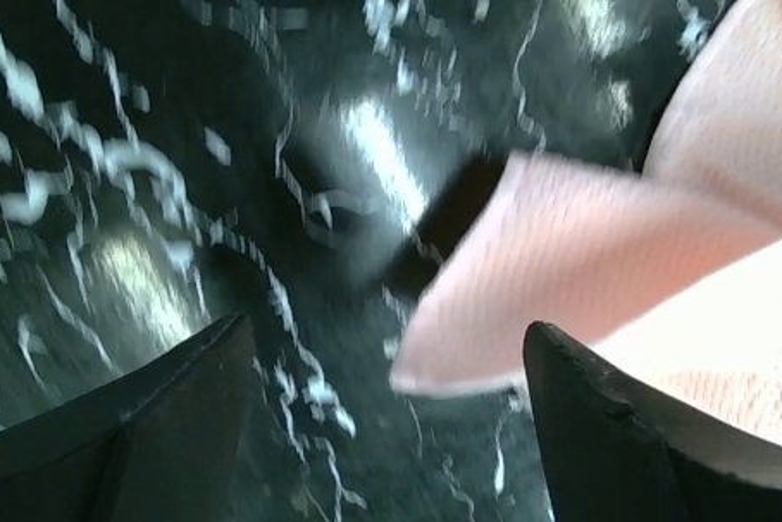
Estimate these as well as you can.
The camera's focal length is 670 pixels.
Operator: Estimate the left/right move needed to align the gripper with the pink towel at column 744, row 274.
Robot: 10.9cm to the right
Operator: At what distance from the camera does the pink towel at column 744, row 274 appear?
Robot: 20.7cm
